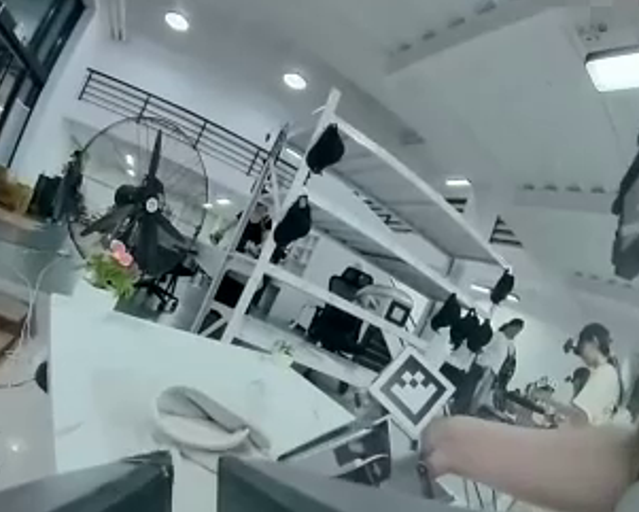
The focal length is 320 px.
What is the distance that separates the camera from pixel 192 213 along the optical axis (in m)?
1.62

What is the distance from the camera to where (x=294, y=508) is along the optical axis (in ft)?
0.23

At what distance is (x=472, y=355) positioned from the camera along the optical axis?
261.1cm

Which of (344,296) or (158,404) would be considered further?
(344,296)

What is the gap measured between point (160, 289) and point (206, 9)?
5.38 meters

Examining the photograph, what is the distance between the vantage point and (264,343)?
5.528 ft

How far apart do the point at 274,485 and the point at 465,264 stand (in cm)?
327.9

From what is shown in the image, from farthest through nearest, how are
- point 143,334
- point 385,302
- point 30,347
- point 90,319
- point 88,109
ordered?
point 88,109
point 385,302
point 30,347
point 143,334
point 90,319

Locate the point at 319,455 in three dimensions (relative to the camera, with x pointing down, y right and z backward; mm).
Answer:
(201, 12, -301)

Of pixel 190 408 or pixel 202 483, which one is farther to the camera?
pixel 190 408

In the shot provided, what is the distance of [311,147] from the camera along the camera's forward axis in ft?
5.41

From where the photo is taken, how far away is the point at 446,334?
2512 millimetres

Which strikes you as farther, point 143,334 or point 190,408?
point 143,334

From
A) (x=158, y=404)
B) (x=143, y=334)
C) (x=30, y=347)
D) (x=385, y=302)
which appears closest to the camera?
(x=158, y=404)

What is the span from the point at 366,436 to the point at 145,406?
10.41 inches

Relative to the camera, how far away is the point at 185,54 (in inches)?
250.90

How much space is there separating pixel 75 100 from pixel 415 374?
7801mm

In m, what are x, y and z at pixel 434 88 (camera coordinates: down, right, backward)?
(-1.345, 0.989, -2.655)

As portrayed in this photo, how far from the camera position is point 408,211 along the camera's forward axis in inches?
101.46

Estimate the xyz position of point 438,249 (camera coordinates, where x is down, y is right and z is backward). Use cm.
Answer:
(-7.0, 110.0, -314.1)

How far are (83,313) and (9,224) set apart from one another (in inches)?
157.00

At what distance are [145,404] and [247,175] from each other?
23.366 ft

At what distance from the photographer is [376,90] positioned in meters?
2.55
